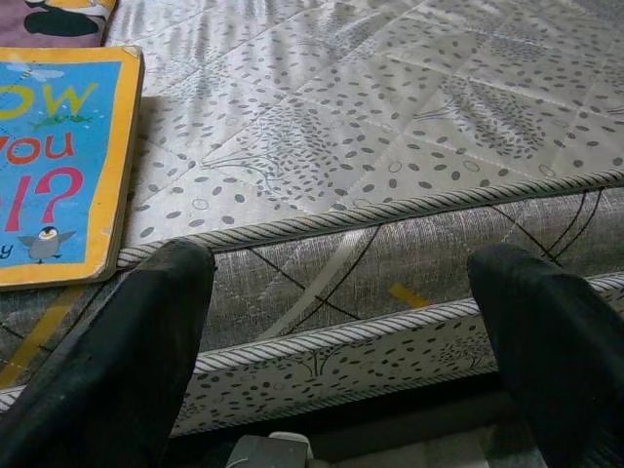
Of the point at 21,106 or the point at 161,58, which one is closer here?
the point at 21,106

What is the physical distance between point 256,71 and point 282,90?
39 millimetres

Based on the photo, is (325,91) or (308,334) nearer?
(308,334)

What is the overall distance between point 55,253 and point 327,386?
0.631ft

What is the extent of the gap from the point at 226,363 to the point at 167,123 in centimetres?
17.7

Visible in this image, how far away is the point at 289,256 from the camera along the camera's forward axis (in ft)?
0.708

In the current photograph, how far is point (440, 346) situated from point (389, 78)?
21.6 cm

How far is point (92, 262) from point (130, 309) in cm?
15.2

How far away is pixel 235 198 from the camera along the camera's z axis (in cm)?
23.7

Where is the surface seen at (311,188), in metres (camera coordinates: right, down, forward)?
(-0.001, -0.025, 0.242)

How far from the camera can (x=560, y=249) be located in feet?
0.798

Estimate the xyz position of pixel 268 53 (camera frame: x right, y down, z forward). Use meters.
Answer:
(-0.040, -0.163, 0.366)

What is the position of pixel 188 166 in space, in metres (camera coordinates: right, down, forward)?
(-0.080, -0.041, 0.258)

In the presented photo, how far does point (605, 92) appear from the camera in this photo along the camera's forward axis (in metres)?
0.315

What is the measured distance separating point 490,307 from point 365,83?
10.73 inches

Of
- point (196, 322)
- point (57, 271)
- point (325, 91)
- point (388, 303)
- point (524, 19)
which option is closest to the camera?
point (196, 322)

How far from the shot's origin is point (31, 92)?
0.260 metres

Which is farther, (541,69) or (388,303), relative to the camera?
(541,69)

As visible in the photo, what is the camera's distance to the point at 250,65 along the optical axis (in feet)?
1.145

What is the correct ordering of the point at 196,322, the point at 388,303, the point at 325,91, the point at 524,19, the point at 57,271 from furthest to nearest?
the point at 524,19
the point at 325,91
the point at 388,303
the point at 57,271
the point at 196,322

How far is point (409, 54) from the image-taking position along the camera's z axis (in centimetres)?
36.2

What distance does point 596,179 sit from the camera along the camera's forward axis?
0.802 feet

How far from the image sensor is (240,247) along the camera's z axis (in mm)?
213
